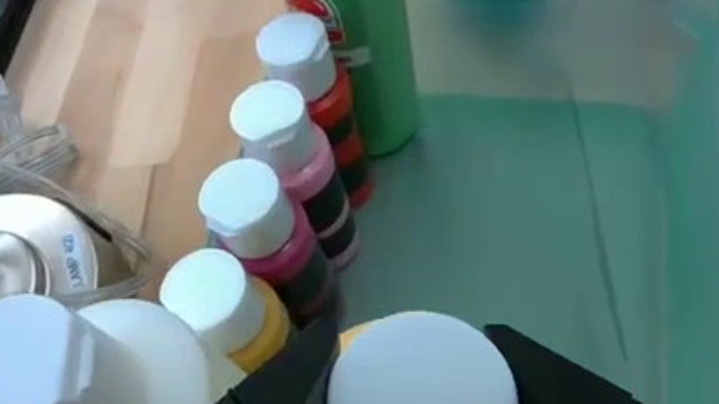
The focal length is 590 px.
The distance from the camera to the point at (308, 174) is 21.5 centimetres.
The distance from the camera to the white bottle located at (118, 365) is 10.3 centimetres.
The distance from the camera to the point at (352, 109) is 26.8 centimetres.
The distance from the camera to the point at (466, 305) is 26.0 centimetres.
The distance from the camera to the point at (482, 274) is 26.7 centimetres.
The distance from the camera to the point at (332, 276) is 24.6 centimetres.
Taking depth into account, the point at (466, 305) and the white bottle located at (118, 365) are 18.2 centimetres apart.
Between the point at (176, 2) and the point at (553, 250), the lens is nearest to the point at (553, 250).
